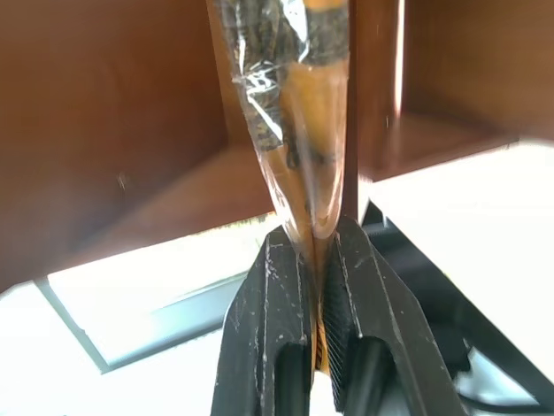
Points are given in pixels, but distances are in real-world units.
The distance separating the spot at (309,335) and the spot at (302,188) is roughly 3 centimetres.
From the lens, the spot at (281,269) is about 7 centimetres away.
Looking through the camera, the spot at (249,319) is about 6 centimetres away.
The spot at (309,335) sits 6 centimetres from the camera.
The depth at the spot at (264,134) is 6 centimetres.
